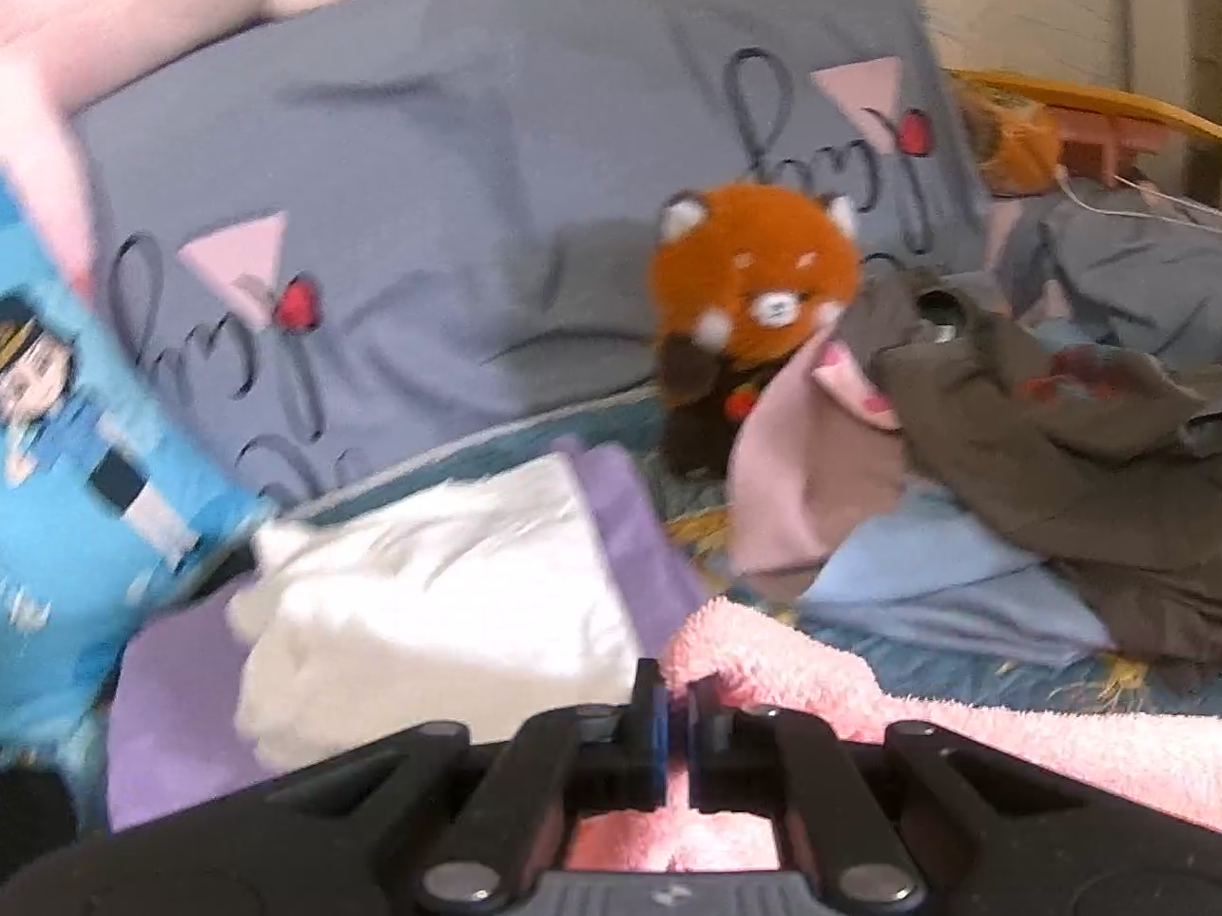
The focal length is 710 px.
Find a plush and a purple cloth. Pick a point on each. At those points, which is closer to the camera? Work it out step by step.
Plush: pixel (754, 269), depth: about 45.5 cm
Purple cloth: pixel (178, 750), depth: about 34.2 cm
Comparison: 34.2 < 45.5
Answer: purple cloth
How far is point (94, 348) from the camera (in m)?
0.42
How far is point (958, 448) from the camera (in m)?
0.43
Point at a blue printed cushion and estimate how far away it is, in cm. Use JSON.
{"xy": [83, 514], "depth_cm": 40.0}
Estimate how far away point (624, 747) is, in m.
0.10
